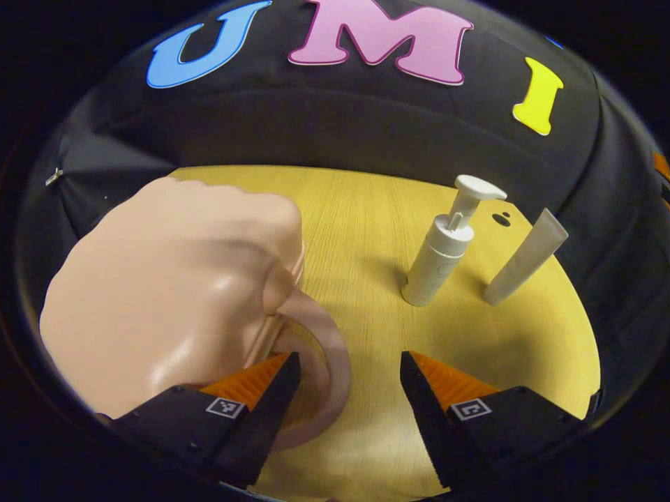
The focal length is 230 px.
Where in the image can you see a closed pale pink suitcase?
(172, 293)

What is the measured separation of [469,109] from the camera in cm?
32.7

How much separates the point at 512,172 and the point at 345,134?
1.505 ft

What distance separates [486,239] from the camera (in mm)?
391

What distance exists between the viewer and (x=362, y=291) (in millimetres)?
290

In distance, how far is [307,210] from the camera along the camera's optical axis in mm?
417

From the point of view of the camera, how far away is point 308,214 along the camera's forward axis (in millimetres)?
408

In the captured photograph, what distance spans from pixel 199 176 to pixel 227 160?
96mm

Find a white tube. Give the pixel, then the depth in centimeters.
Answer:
(523, 258), 21.1 centimeters

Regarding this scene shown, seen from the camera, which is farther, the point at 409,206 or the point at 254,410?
the point at 409,206

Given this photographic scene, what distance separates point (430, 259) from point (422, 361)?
0.13 metres

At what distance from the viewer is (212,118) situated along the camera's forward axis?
1.371 ft

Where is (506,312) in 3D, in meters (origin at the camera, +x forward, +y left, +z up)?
(0.260, -0.260, -0.107)

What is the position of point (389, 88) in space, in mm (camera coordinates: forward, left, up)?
(331, -96, 374)

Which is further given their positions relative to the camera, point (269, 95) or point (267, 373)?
point (269, 95)

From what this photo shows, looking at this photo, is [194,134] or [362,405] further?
[194,134]

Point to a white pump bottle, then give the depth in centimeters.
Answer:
[444,251], 20.1 centimeters

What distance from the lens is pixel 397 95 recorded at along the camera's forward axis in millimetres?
340

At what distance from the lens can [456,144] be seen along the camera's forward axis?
1.364 ft

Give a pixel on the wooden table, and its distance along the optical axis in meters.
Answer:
(360, 210), 0.426 meters

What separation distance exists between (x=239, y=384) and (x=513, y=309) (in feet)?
1.22
